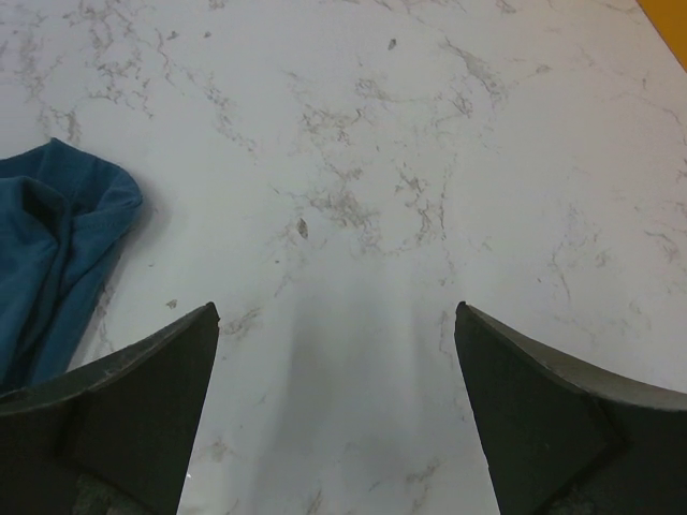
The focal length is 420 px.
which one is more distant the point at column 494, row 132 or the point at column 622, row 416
The point at column 494, row 132 is the farther one.

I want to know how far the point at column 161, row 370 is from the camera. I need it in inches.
Its depth is about 4.1 inches.

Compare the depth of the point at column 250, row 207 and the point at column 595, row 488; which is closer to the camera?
The point at column 595, row 488.

